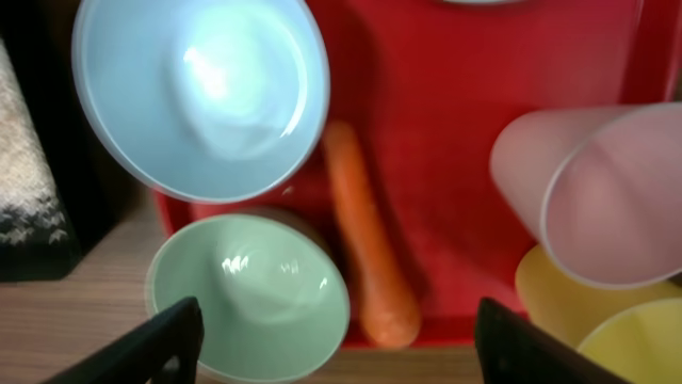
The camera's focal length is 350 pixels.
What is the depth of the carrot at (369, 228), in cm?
22.4
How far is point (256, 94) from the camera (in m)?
0.207
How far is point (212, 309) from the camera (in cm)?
24.7
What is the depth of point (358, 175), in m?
0.205
